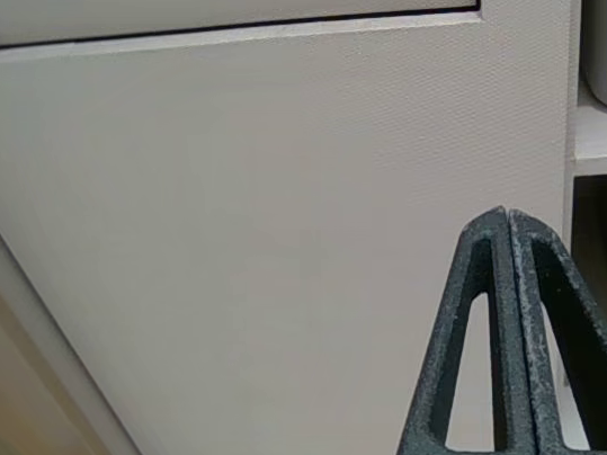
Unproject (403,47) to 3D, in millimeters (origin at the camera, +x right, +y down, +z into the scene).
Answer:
(60, -107, 439)

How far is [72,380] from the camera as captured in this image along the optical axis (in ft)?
2.116

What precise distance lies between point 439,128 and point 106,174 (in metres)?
0.223

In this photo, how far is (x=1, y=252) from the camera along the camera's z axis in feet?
1.874

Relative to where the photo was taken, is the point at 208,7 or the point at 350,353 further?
the point at 350,353

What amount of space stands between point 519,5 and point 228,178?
222 millimetres

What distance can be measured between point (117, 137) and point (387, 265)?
204mm

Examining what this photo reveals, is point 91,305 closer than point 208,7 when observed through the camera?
No

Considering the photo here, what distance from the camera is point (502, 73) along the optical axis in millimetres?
442

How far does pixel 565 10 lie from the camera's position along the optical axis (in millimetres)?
411

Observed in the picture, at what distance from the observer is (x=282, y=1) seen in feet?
1.464

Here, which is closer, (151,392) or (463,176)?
(463,176)

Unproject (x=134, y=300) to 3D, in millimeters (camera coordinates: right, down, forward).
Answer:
(-126, 56, 598)

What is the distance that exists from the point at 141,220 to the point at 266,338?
14.4 cm

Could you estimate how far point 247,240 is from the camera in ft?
1.804

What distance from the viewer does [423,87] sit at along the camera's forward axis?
1.489 feet

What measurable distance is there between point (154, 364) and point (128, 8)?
30.7cm

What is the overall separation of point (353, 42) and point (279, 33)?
0.043 meters

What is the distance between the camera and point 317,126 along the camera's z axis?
48.1 centimetres

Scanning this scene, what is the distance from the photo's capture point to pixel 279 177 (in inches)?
20.11

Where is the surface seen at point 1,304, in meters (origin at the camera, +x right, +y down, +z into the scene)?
(-0.211, 0.056, 0.572)
